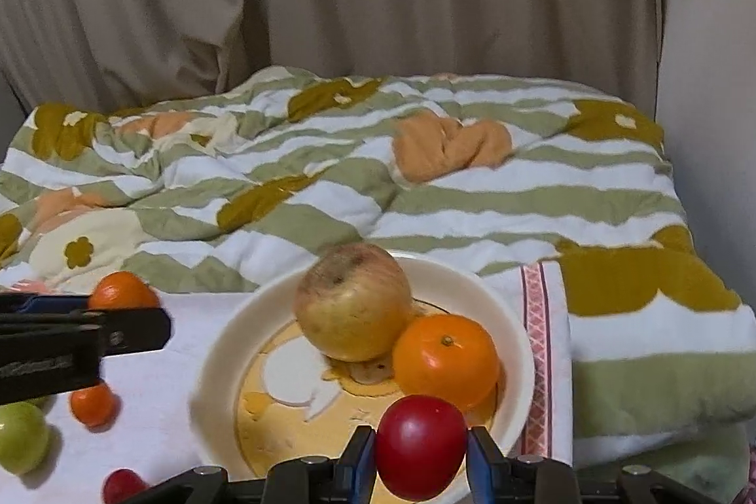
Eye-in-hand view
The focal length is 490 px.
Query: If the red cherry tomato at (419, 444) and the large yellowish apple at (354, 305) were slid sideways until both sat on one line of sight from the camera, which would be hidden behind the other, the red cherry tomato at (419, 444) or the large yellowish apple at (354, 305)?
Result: the large yellowish apple
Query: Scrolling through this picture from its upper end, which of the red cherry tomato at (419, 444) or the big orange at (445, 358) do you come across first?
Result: the big orange
